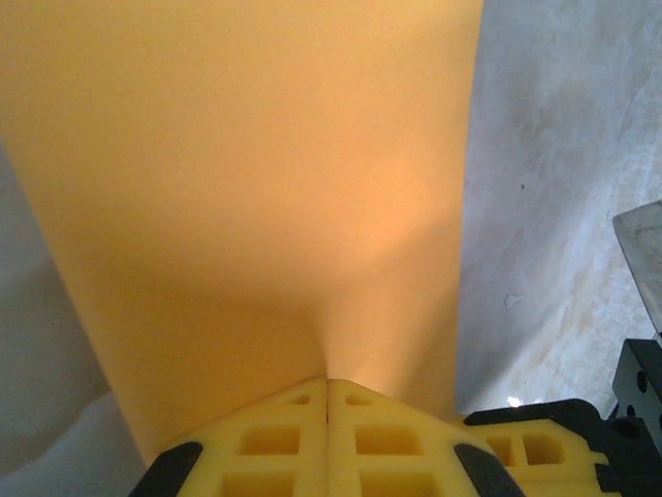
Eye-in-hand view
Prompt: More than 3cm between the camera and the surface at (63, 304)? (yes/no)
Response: Yes.

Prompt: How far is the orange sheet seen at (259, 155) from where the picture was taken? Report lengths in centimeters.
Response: About 7.1cm.

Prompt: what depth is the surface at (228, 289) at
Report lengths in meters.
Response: About 0.073m.

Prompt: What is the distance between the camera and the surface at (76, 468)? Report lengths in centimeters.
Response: About 6.6cm.

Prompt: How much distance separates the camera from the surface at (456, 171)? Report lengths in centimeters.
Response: About 11.6cm.

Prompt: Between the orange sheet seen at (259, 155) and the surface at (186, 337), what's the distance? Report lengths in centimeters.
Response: About 3.4cm.

